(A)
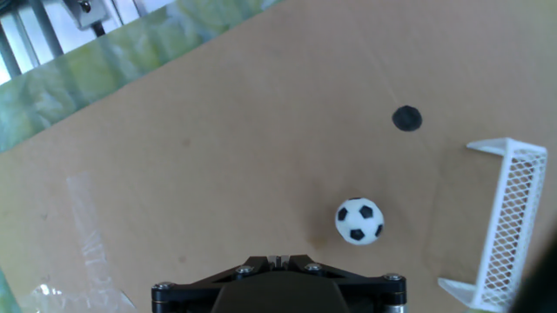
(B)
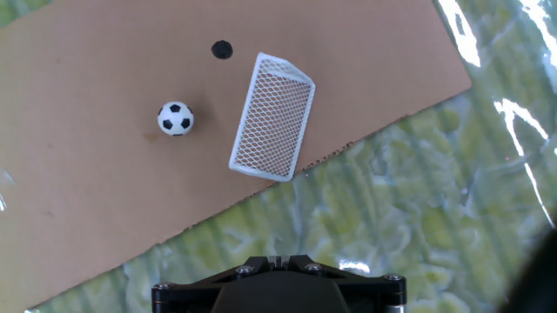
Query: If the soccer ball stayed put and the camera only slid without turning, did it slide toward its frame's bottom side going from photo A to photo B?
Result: yes
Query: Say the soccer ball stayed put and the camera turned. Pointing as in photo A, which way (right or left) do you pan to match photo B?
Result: right
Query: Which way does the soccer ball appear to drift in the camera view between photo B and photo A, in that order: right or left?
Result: right
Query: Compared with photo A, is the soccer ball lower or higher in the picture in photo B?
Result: higher
